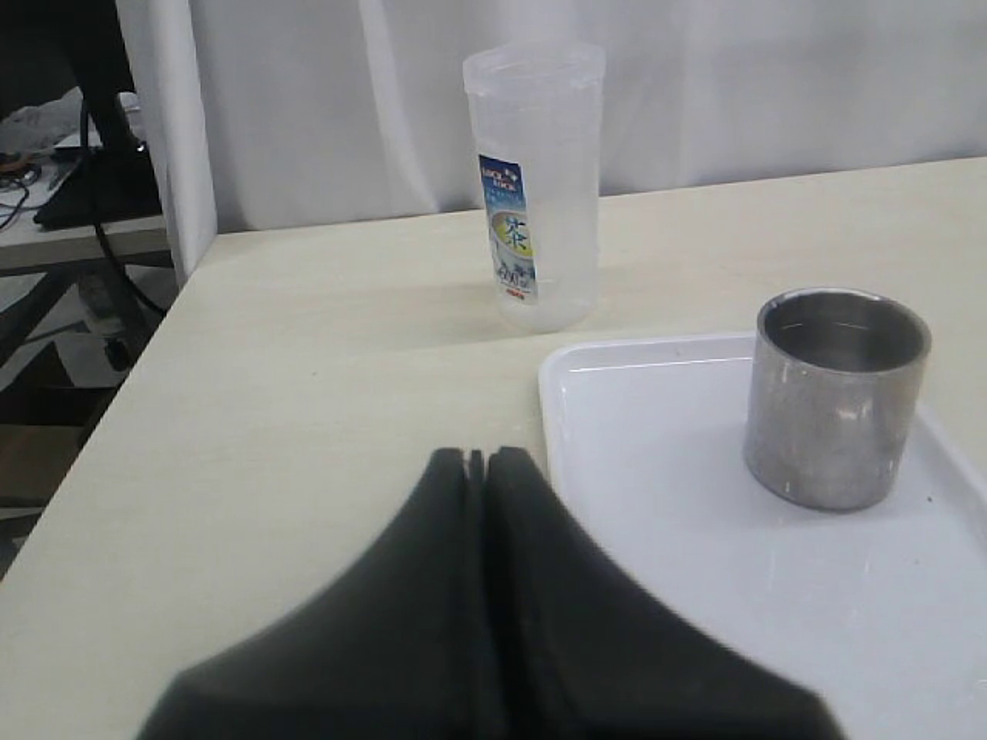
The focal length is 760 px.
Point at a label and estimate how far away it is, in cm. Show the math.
Position in the image: (512, 247)
Edge pixels: (497, 159), (520, 299)
Apparent size = √((520 - 497)² + (299 - 159)²) = 142 px
Physical size ≈ 9.3 cm
Depth = focal length · physical size / apparent size = 760 · 9.3 / 142 = 49.8 cm
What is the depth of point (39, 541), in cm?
38.8
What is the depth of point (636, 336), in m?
0.491
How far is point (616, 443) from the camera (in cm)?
40.6
